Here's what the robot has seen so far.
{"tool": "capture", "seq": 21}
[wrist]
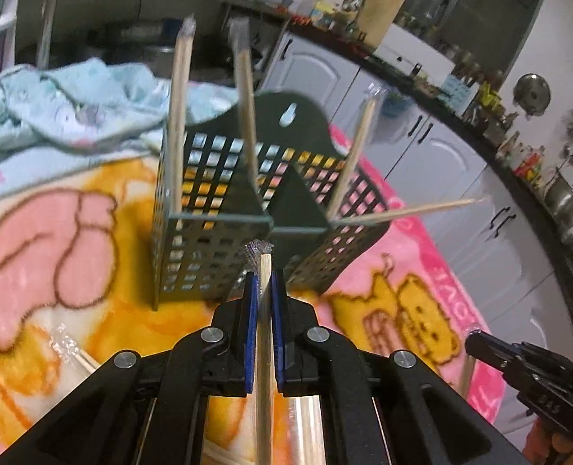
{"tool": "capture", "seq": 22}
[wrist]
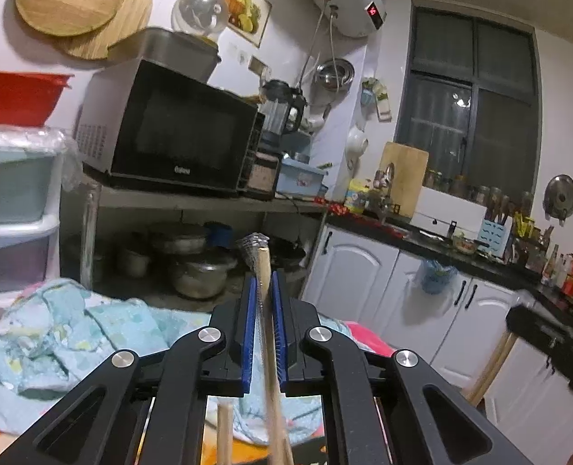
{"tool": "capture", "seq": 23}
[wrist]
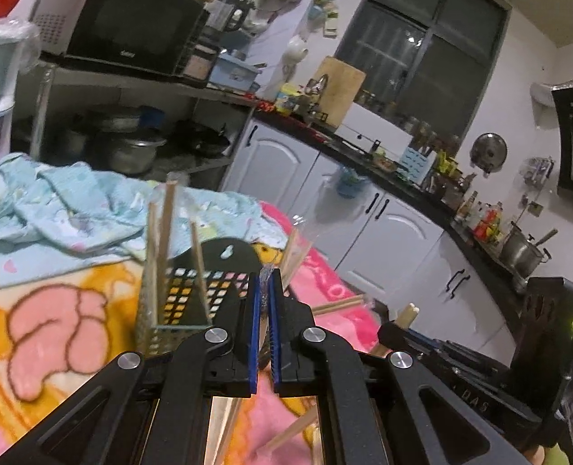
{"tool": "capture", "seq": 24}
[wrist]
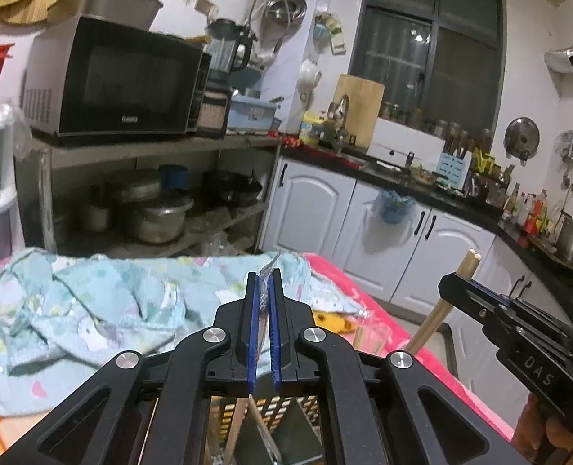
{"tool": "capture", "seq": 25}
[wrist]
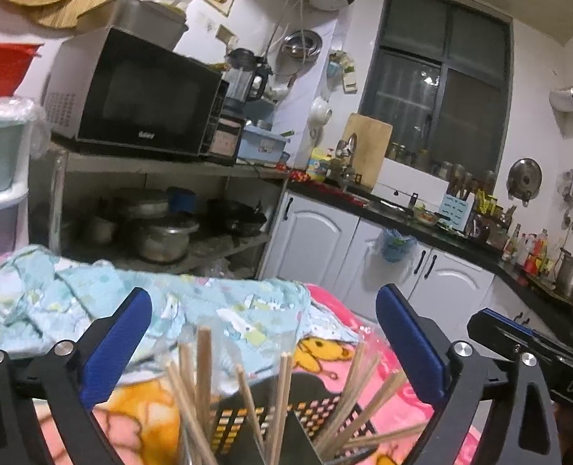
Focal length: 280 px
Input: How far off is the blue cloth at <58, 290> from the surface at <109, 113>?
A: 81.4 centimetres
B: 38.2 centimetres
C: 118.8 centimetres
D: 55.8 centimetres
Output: B
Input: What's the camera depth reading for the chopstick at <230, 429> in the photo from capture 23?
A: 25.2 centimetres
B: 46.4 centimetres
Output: A
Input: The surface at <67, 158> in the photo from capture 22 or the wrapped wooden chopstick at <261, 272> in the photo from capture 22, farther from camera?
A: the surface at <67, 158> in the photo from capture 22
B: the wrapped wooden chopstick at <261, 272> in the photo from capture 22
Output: A
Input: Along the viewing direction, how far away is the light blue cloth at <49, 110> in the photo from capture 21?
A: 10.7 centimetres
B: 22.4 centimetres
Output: B
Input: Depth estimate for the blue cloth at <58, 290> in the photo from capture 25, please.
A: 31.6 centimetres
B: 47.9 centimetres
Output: A
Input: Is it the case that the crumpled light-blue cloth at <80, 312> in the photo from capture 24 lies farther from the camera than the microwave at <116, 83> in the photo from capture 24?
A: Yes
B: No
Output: B
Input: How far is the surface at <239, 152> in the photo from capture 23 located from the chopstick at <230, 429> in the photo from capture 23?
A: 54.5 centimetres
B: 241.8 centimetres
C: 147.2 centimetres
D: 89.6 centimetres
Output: C
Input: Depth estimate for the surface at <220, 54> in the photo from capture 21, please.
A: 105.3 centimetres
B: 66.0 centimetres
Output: A
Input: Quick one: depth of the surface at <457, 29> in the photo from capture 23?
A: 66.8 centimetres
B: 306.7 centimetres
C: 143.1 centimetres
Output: C
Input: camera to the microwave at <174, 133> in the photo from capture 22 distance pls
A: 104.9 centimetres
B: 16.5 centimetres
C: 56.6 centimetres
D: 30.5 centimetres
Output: C
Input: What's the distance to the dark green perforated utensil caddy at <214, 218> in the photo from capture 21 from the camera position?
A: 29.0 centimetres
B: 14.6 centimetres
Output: B
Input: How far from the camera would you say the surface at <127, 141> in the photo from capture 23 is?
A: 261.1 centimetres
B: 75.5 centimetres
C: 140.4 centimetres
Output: B
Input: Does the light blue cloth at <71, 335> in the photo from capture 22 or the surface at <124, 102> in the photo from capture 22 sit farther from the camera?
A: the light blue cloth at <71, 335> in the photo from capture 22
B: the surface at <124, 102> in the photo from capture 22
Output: B
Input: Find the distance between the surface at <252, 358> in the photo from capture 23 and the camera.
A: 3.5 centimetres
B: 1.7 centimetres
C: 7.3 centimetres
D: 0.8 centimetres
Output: C
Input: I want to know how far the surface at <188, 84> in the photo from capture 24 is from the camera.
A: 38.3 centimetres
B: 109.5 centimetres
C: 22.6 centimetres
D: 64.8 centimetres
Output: D
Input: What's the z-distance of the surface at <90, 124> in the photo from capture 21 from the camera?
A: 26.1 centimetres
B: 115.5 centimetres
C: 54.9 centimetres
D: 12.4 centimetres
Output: A
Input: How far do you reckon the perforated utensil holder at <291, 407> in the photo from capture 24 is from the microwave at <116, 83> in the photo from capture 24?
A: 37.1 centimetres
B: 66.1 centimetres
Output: B
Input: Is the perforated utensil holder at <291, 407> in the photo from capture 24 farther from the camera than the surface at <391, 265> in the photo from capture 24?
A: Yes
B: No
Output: B
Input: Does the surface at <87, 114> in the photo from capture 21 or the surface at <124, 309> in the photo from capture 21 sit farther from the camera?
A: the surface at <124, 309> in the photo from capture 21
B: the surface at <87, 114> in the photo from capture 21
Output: B
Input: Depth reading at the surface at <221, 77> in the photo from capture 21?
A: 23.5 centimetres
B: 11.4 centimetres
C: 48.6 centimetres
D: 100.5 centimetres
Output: D
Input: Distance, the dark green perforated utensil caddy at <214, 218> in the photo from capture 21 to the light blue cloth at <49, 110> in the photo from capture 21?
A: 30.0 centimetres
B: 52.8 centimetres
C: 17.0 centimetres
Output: A
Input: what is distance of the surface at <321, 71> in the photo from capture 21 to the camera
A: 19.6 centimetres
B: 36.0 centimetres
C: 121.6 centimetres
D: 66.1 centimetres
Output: C
